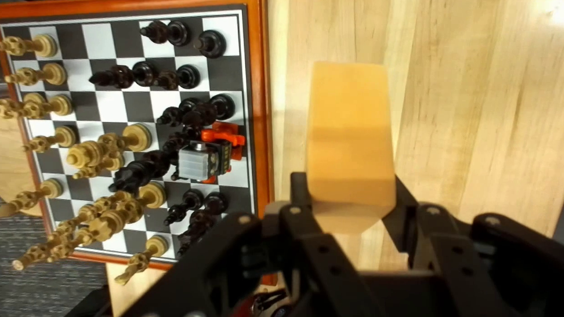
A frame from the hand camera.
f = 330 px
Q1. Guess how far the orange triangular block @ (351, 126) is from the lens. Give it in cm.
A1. 15.5 centimeters

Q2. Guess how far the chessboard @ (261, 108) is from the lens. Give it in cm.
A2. 38.9 centimeters

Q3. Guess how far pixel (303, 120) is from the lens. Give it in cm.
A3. 39.6 centimeters

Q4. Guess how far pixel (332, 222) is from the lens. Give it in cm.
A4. 16.2 centimeters

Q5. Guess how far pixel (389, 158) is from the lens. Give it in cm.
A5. 14.9 centimeters

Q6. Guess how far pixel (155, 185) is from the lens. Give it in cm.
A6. 44.8 centimeters

